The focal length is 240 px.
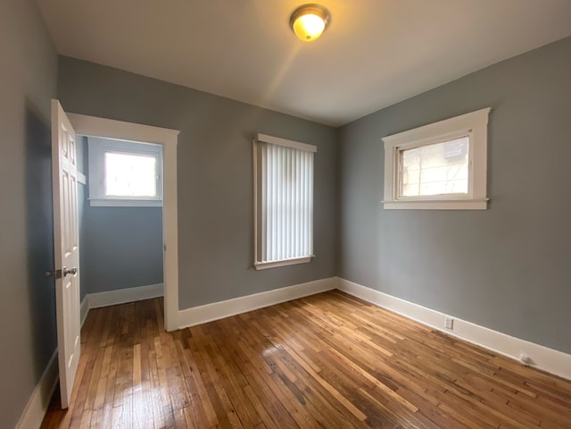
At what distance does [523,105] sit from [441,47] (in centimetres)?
88

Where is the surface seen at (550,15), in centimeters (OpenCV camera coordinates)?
(181, -136, 166)

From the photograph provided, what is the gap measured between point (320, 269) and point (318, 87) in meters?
2.55

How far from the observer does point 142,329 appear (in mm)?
2654

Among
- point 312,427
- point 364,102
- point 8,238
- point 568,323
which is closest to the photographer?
point 8,238

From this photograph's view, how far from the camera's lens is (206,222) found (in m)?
2.80

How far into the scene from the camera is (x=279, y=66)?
2268 mm

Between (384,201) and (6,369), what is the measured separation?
344 cm

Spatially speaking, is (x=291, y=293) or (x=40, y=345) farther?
(x=291, y=293)

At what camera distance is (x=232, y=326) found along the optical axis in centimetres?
271

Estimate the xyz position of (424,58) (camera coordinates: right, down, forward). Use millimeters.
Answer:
(1227, -1377, 2145)

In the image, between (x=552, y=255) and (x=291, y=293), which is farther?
(x=291, y=293)

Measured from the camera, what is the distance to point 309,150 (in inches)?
141

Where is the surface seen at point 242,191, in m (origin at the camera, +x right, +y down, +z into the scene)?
(-0.54, -0.28, 3.04)

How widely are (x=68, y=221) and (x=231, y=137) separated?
5.87 feet

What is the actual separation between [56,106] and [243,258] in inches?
85.5

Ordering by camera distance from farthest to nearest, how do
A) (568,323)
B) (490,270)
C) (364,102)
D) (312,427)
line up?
(364,102) → (490,270) → (568,323) → (312,427)

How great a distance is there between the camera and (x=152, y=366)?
2.02 m

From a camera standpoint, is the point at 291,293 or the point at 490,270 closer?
the point at 490,270

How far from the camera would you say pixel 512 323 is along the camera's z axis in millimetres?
2156

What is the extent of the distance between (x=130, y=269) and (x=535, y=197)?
4617 mm

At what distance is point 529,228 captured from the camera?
206 cm

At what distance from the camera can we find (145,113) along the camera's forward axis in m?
2.45
